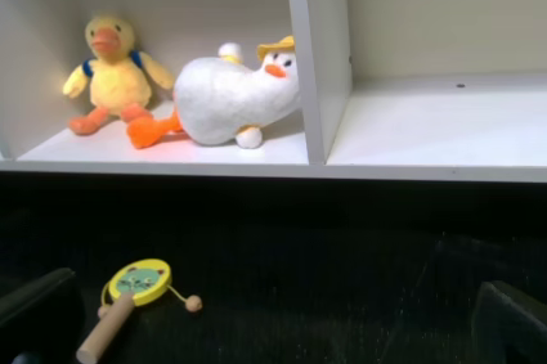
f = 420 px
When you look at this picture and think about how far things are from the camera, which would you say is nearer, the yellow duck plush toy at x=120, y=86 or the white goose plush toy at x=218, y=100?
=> the white goose plush toy
